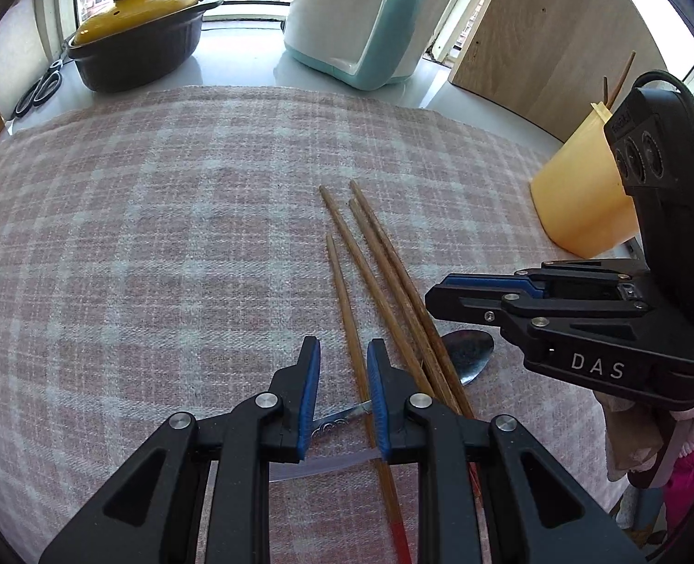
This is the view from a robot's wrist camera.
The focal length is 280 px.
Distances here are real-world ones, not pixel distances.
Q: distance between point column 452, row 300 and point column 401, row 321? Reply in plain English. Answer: The real-world distance between point column 452, row 300 and point column 401, row 321 is approximately 3.6 cm.
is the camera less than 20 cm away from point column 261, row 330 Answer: Yes.
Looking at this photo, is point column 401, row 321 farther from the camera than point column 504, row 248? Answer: No.
